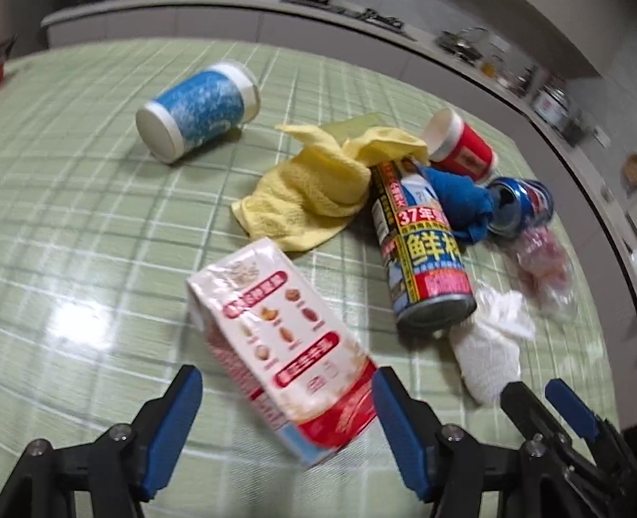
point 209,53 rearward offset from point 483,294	18.0 centimeters
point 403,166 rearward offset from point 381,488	8.6 centimeters
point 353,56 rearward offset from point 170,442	128.4 centimeters
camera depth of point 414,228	18.4 centimeters
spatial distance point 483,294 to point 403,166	10.9 centimeters
